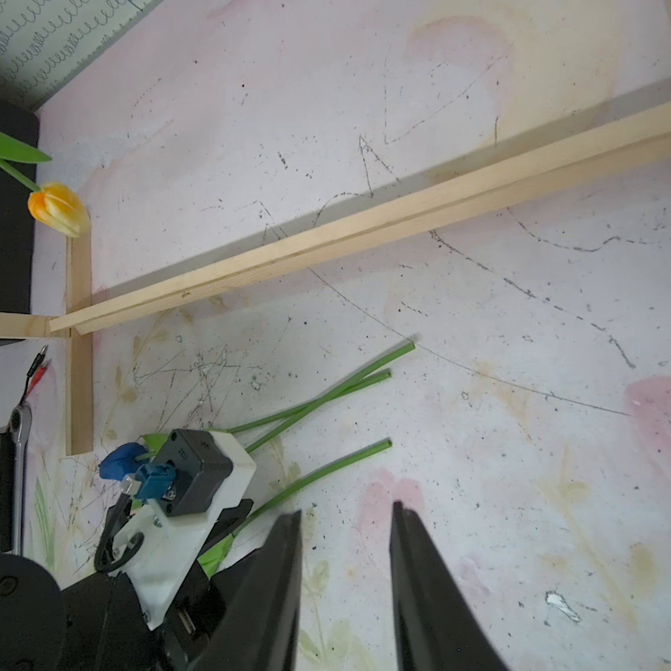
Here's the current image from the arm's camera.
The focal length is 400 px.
[request] How far forward of the tool tip is the stem at (379, 446), along the tool axis? Give it in millimetres. Reply in plain English.
[reply] The approach-axis offset between the TCP and the stem at (379, 446) is 151mm.
[request] Relative to where the hand is now, is the stem at (379, 446) left or right? Reply in plain English.
[reply] Relative to my fingers, the stem at (379, 446) is on my right.
